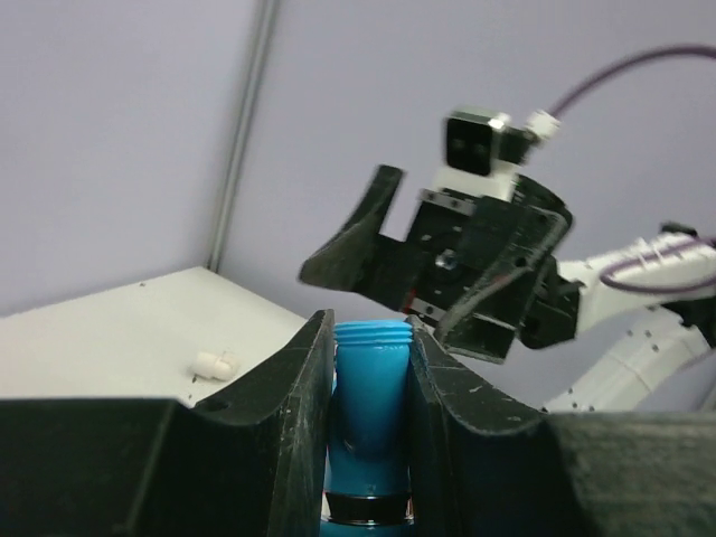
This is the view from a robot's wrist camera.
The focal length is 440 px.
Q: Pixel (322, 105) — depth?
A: 89.3 cm
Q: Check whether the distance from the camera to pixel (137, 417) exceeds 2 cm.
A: Yes
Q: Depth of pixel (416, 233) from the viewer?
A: 33.6 cm
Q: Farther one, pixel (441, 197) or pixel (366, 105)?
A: Pixel (366, 105)
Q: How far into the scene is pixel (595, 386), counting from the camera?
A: 50.7 cm
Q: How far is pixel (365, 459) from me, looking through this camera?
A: 10.6 cm
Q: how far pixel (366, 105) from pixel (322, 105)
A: 9.6 cm
